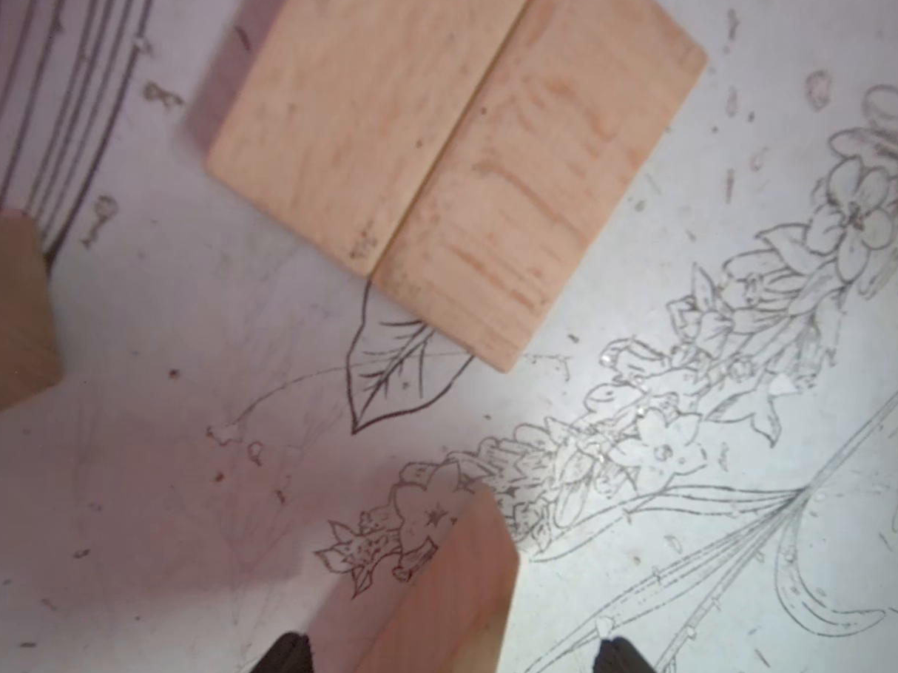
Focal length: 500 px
In the robot's wrist image, does the tool tip move up or down to aim at the tan rectangular block at (587, 85)? Up
Determine the left-right offset of the tan rectangular block at (587, 85) from the fingertips. Right 0.021 metres
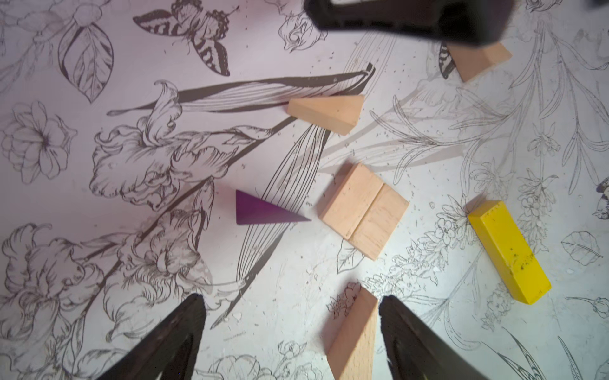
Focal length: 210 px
Determine the left-right offset of the tan rectangular block at (379, 222) from the fingertips. Right 0.075 metres
